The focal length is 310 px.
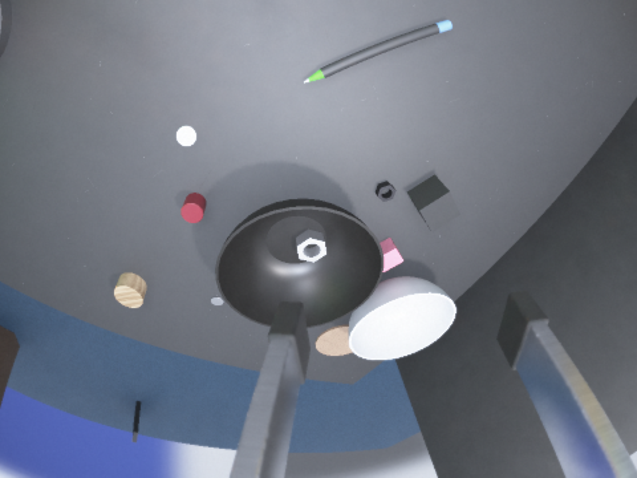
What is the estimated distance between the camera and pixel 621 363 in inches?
12.43

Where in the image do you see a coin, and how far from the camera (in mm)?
(186, 136), 269 mm

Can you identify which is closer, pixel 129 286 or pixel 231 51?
pixel 231 51

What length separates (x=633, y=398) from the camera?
0.268 m

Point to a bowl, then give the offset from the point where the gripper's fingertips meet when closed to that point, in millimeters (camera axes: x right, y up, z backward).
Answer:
[282, 275], offset (-79, -14, -282)

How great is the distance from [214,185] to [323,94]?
0.467 feet

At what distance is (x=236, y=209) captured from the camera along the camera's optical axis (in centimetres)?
33.1

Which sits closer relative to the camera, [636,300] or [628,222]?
[636,300]

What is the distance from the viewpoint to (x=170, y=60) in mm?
223

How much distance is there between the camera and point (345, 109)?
0.277 meters

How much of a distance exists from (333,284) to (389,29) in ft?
0.966

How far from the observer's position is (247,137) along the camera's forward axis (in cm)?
28.2

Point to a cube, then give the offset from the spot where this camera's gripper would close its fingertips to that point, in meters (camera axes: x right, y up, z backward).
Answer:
(434, 202), offset (0.091, 0.071, -0.205)

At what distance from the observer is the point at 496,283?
0.625 metres

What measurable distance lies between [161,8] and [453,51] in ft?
0.901

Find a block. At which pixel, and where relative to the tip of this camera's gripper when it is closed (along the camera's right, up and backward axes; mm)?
(390, 254), offset (57, 12, -268)

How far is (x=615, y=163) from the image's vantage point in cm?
42.4

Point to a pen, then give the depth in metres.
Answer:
[380, 49], 0.233 metres

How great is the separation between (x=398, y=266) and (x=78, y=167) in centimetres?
42.6

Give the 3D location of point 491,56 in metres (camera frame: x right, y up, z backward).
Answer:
(0.174, 0.193, -0.246)

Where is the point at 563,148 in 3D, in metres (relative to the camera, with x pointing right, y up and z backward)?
(0.341, 0.132, -0.325)

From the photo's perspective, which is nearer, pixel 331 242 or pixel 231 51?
pixel 231 51

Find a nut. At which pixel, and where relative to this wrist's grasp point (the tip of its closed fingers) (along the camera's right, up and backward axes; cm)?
(312, 251), offset (-3.9, 1.6, -26.3)
